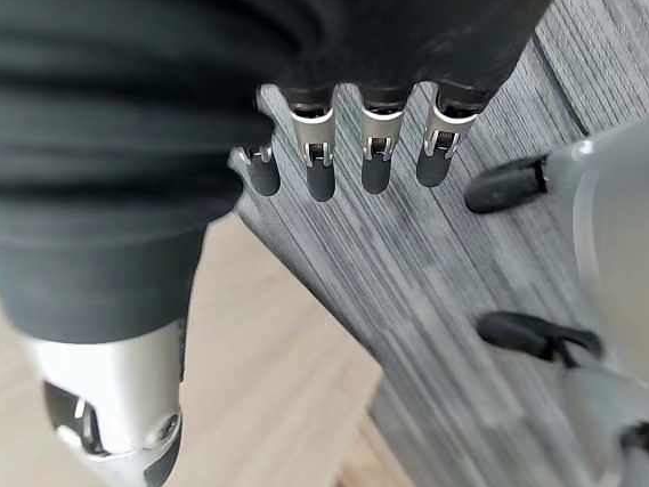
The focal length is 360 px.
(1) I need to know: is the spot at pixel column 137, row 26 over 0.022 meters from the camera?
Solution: Yes.
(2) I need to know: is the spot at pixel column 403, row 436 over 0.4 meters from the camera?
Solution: Yes.
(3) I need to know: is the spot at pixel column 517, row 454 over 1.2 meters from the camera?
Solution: No.
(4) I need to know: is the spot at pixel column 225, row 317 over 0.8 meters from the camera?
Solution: No.
